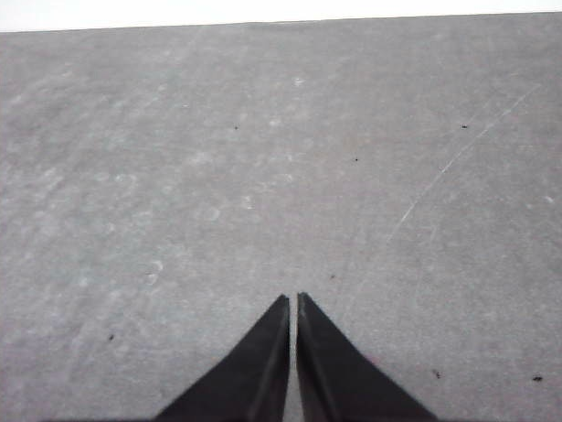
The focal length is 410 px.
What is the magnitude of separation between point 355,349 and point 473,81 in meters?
0.45

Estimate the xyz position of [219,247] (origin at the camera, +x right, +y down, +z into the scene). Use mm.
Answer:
(-46, 27, 310)

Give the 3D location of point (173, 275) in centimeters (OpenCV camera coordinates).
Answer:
(-7.6, 4.5, 29.5)

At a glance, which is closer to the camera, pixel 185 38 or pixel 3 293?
pixel 3 293

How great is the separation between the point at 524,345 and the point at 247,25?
56.9 cm

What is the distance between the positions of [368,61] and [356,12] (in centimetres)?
14.7

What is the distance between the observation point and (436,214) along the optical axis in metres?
0.31

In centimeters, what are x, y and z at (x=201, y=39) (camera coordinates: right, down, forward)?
(-11.5, -24.8, 60.5)

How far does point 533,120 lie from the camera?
38.8cm

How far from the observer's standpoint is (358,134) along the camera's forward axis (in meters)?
0.40

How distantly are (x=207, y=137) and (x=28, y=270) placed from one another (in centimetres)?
19.4

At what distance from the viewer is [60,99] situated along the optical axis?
0.51 meters

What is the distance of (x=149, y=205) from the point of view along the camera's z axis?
0.35m

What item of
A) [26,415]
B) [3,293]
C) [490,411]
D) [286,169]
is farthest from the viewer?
[286,169]

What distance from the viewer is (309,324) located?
4.03 inches

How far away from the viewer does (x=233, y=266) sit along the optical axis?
29.5cm

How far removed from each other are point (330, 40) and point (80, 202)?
0.39 meters

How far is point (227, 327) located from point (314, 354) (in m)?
0.18

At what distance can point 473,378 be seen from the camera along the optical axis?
22.3cm

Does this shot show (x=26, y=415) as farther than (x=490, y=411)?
Yes

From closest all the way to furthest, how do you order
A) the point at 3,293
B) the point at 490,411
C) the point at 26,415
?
the point at 490,411 < the point at 26,415 < the point at 3,293

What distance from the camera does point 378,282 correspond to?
27.3 centimetres

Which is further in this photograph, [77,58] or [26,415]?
[77,58]
